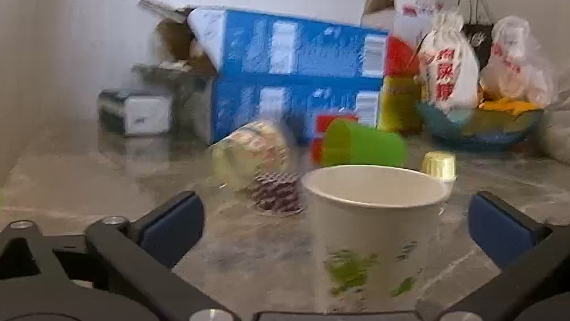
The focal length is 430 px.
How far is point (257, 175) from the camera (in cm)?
37.0
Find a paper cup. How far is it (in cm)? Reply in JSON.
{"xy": [373, 233], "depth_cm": 17.1}
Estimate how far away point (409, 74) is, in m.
0.806
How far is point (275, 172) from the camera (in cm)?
38.1
